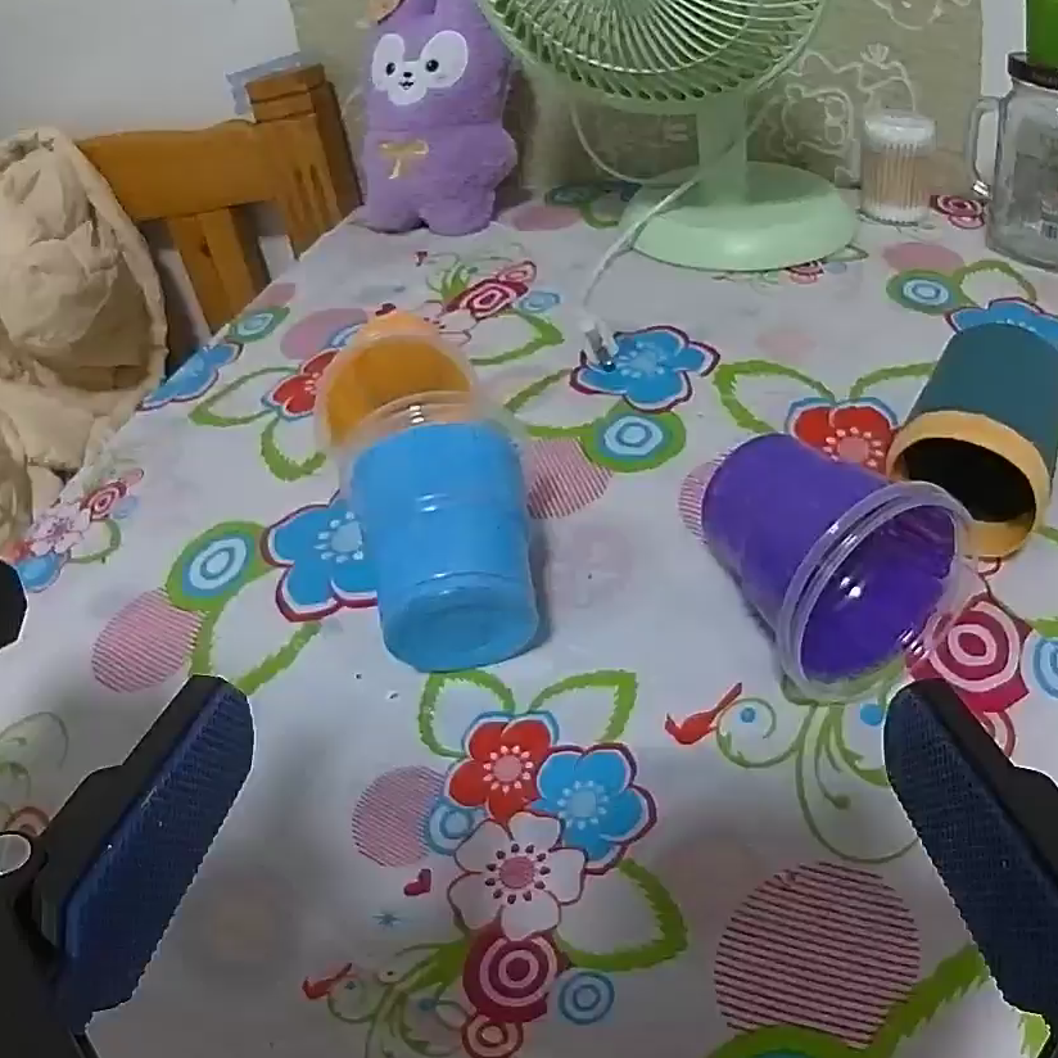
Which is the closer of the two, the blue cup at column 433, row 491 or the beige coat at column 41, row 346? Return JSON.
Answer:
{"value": "blue cup"}
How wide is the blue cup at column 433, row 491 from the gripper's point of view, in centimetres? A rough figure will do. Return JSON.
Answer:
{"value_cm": 6}
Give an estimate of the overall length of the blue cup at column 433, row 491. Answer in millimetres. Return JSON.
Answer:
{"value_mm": 95}
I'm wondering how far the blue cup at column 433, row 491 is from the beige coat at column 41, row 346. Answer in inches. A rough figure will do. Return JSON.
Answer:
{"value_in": 24}
